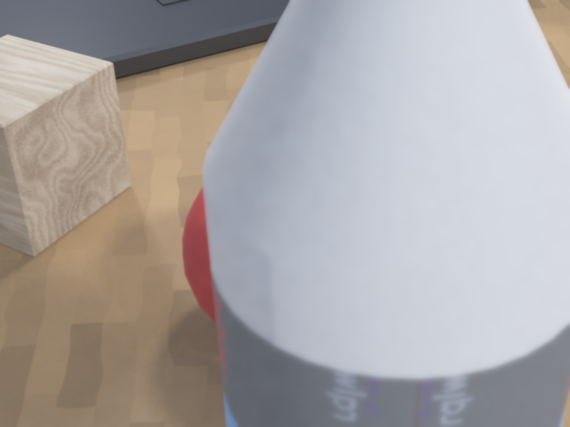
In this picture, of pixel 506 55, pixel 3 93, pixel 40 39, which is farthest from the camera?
pixel 40 39

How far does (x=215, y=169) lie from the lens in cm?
13.7

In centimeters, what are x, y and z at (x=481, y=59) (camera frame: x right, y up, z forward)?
(2.5, 2.0, 11.7)

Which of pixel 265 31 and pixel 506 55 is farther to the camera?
pixel 265 31

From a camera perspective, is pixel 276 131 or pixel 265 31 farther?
pixel 265 31

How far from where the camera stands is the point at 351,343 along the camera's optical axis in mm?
126

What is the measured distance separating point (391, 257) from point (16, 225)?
0.730ft

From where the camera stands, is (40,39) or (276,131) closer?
(276,131)

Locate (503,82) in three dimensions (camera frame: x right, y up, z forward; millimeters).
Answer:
(28, 17, 118)

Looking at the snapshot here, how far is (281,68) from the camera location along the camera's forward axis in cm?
12.6

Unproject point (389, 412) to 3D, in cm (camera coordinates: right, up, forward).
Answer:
(1.5, -2.9, 13.2)

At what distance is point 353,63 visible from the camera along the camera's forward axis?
0.12 meters

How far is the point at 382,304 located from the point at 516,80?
34 millimetres

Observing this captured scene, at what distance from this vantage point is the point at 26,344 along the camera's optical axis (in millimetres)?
282

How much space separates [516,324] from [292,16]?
0.05 m

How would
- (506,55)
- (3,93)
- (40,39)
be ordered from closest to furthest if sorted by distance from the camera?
(506,55), (3,93), (40,39)

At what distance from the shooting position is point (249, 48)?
0.46 metres

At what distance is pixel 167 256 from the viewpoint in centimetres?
31.6

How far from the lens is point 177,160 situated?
36.9 cm

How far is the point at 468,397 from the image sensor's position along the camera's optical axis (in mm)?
131

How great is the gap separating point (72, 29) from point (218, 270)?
340 mm

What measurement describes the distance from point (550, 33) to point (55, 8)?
0.25 meters

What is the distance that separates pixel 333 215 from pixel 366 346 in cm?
2.0
